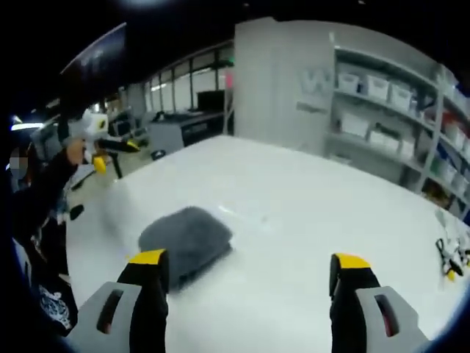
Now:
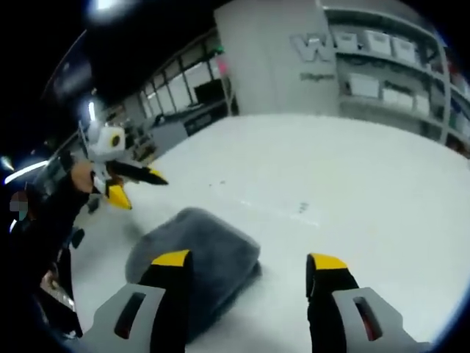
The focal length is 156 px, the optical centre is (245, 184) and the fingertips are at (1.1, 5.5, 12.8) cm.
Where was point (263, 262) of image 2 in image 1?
[233, 245]
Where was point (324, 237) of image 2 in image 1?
[274, 241]
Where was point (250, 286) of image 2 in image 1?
[226, 256]
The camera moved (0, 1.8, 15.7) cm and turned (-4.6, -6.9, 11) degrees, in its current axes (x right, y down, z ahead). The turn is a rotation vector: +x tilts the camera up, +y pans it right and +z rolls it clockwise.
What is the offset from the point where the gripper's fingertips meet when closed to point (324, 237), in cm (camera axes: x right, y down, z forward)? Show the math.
Same point in image 1: (274, 241)
Lens distortion: too large to triangulate
Estimated depth: about 20.3 cm
Right of the camera: about 11.9 cm
Down from the camera: about 8.0 cm
From the fingertips = (right, down, depth) - fingertips = (11.9, 8.0, 20.3) - (1.1, 5.5, 12.8) = (10.8, 2.5, 7.5) cm
Between the fingers? no
